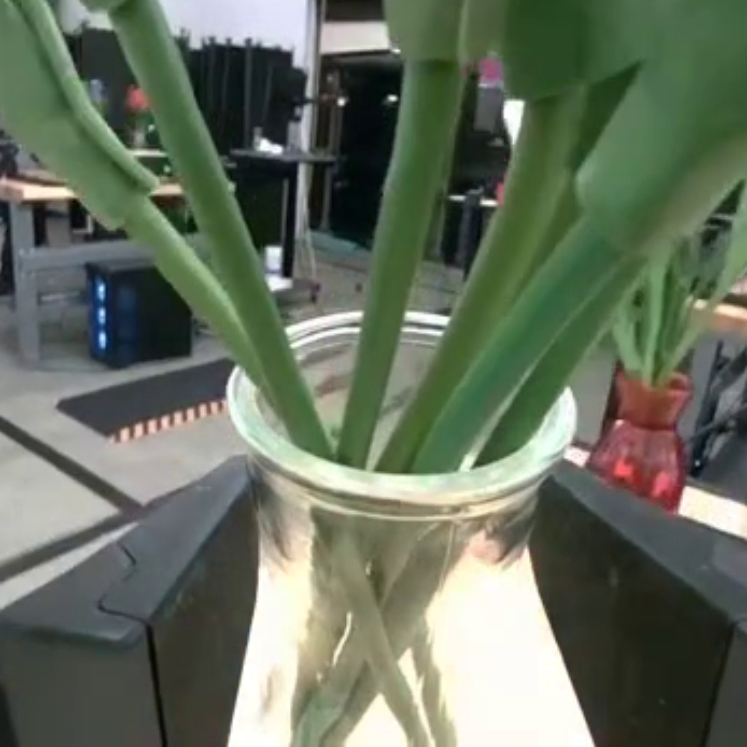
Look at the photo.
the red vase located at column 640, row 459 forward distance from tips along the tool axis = 206 mm
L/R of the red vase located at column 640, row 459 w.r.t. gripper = right
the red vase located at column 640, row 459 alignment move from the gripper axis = right by 137 mm, down by 103 mm
